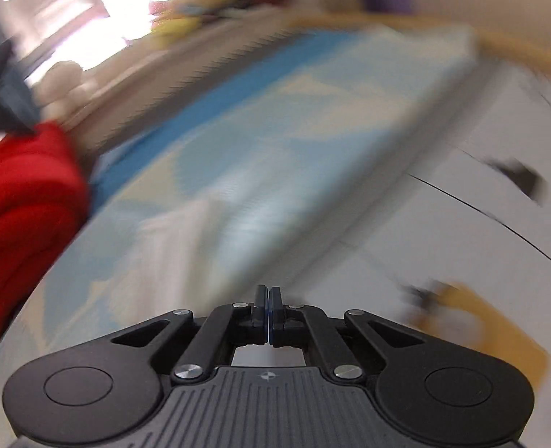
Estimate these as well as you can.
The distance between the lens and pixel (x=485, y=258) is 16 centimetres.
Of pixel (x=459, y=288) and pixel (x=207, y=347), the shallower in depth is pixel (x=207, y=347).
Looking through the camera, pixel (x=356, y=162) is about 26 centimetres away.
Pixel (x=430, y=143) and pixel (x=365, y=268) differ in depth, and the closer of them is pixel (x=365, y=268).
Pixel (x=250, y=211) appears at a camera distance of 27 centimetres.
